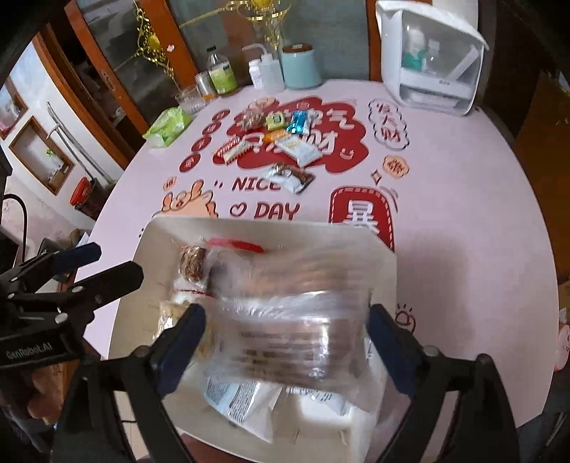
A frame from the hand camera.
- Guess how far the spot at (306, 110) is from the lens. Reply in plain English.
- The camera is separated from the spot at (306, 110) by 0.453 m.
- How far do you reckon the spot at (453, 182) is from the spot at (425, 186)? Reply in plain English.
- The distance separating the spot at (453, 182) and the spot at (425, 186) is roughly 0.069 m.
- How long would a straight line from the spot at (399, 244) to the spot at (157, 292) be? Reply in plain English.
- The direct distance between the spot at (399, 244) and the spot at (157, 292) works out to 0.357 m.
